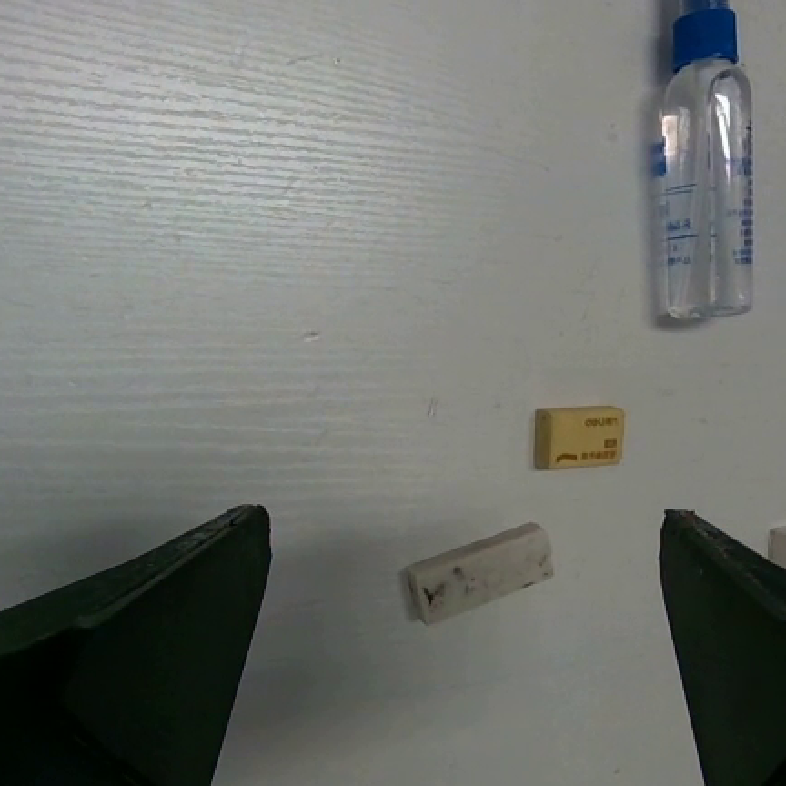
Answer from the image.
Compared with the jaws, is the blue-capped bottle at column 705, row 162 on the left or the right?
right
The blue-capped bottle at column 705, row 162: how far in front of the fingers, along the direction the hand points (cm)?
16.1
Along the gripper's forward direction, how far do the fingertips have left to the white eraser at column 473, row 574 (cm)?
4.6
